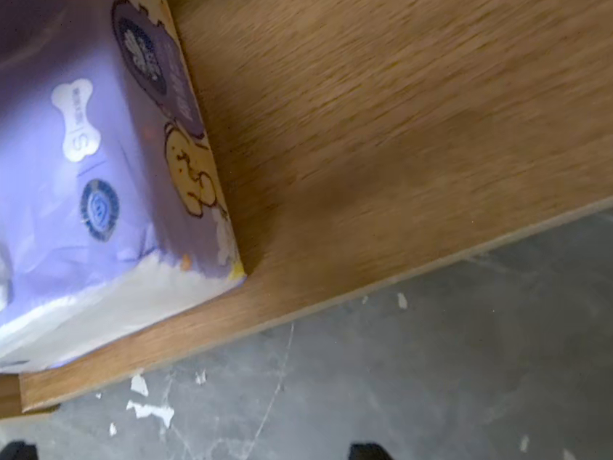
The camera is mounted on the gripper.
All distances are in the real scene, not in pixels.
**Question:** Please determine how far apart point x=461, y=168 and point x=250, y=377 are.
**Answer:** 3.8 in

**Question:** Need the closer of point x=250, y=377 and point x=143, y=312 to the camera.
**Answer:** point x=143, y=312

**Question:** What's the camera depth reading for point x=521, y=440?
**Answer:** 6.1 in

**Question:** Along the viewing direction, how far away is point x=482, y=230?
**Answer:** 5.8 in

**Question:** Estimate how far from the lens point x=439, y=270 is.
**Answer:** 6.6 in

